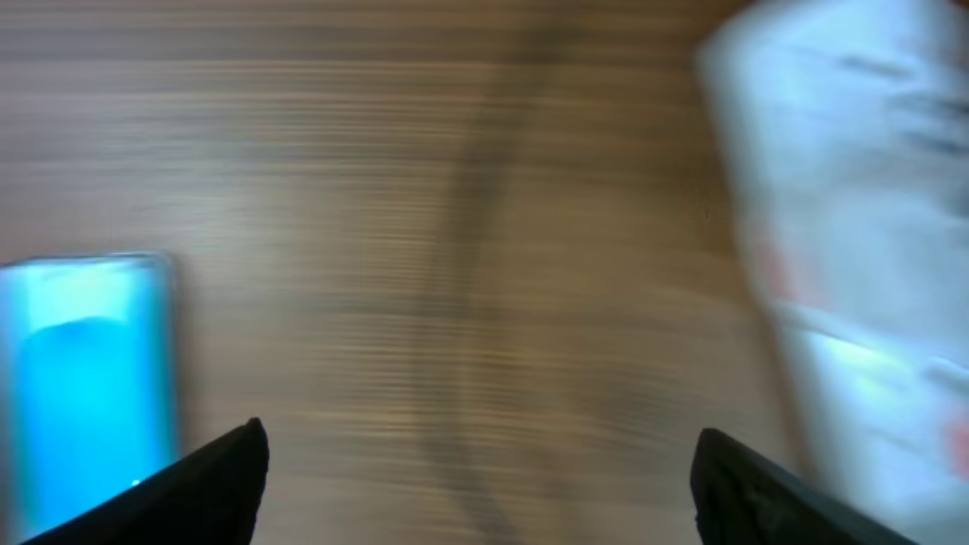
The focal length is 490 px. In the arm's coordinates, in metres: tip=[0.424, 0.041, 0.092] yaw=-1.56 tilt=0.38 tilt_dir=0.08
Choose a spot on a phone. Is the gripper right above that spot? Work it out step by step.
Phone: pixel (85, 305)
Where the gripper would land: (487, 344)
Gap right in the image: about -0.167 m
Gap up in the image: about 0.015 m
Image right, in the arm's axes = (cos(yaw), sin(yaw)) = (cos(-1.56), sin(-1.56)) = (0.011, -1.000)
Image up, in the arm's axes = (-sin(yaw), cos(yaw)) = (1.000, 0.011)
Move = gap right * image right + gap up * image up = -0.167 * (0.011, -1.000) + 0.015 * (1.000, 0.011) = (0.013, 0.167) m
Target = tip + move = (0.424, 0.041) + (0.013, 0.167) = (0.437, 0.208) m
Length of the move = sqrt(0.013^2 + 0.167^2) = 0.168 m
Lined up (within 0.02 m)? 0.168 >= 0.02, so no
